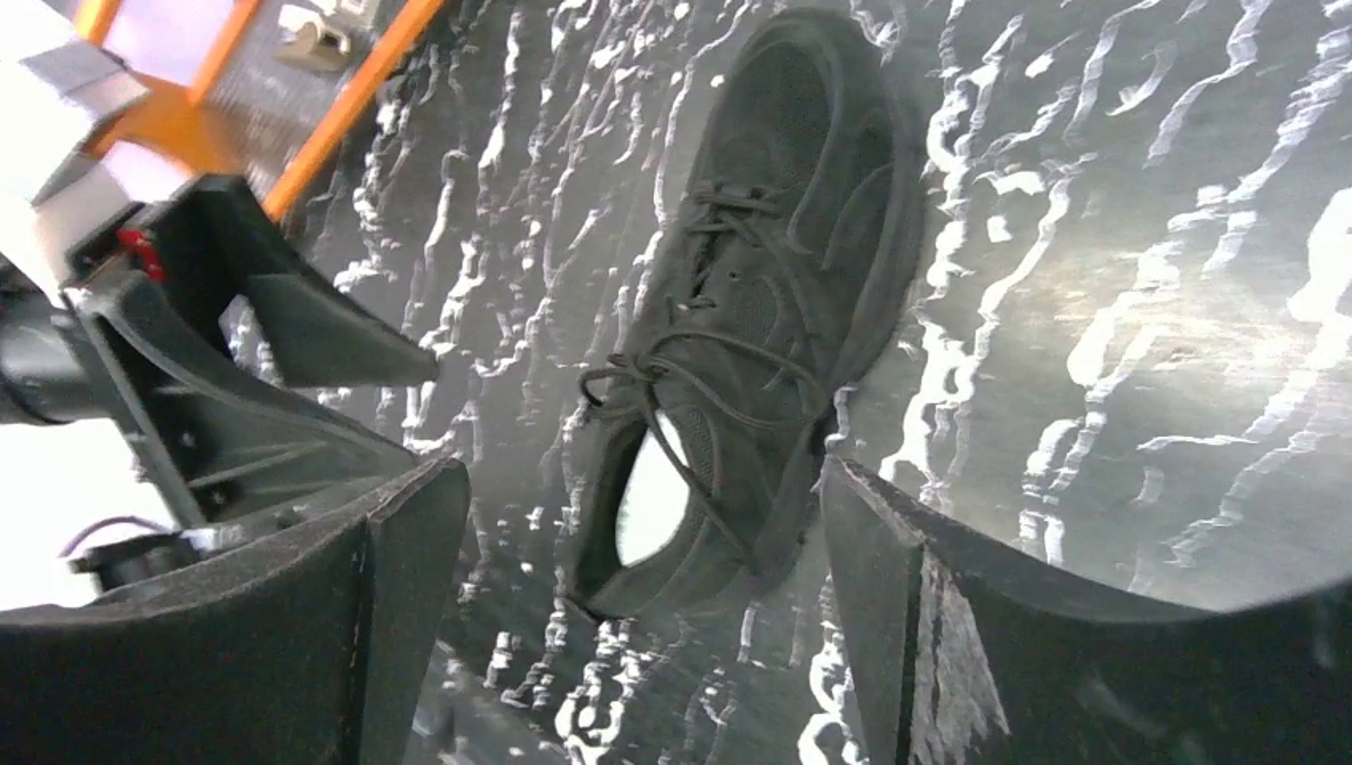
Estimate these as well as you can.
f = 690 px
How wide should I open the fingers to get around the shoe seen at 767,317?
Close to 10.4 centimeters.
How long is the shoe seen at 767,317 physically?
Roughly 25.5 centimeters at its longest.
Say the depth of the thin black shoelace seen at 640,367.
It's roughly 28.4 centimeters from the lens.
